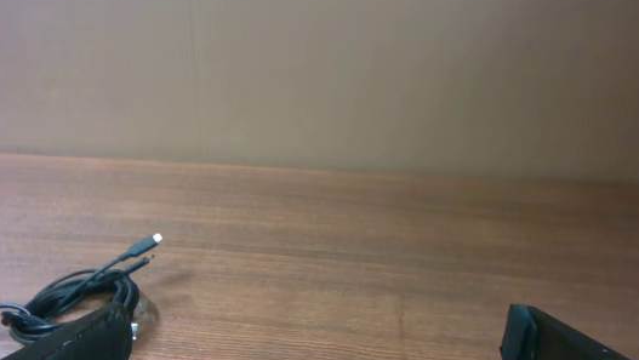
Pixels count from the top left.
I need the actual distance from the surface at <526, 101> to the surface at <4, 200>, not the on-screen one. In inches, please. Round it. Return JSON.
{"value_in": 29}
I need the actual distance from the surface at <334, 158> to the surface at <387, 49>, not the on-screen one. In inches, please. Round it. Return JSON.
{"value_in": 7}
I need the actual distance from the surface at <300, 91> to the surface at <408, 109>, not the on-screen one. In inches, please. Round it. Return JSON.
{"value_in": 7}
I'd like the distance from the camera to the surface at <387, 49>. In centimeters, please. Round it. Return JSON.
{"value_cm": 57}
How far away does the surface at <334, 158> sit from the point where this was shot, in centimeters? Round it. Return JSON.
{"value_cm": 64}
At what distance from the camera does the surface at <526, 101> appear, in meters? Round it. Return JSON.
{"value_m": 0.59}
